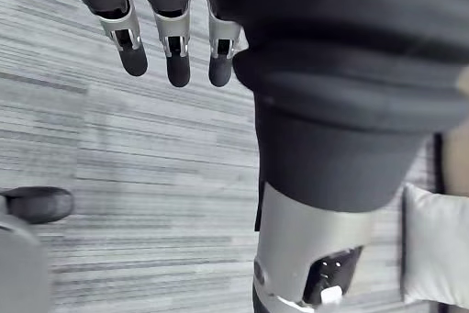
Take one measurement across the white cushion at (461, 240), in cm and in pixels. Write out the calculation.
Physical size: about 37.2 cm
Edge pixels: (460, 305), (462, 197)
Size in pixels = sqrt((462 - 460)^2 + (305 - 197)^2) = 108 px
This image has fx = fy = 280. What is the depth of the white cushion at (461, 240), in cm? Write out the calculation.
Distance from the camera = focal length * physical size / size in pixels = 280 * 37.2 / 108 = 96.4 cm
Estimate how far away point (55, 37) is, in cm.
56.3
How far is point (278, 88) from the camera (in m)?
0.058
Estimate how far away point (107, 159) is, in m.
0.583
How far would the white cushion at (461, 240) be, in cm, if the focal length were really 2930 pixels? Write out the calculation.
Distance from the camera = focal length * physical size / size in pixels = 2930 * 37.2 / 108 = 1009.2 cm
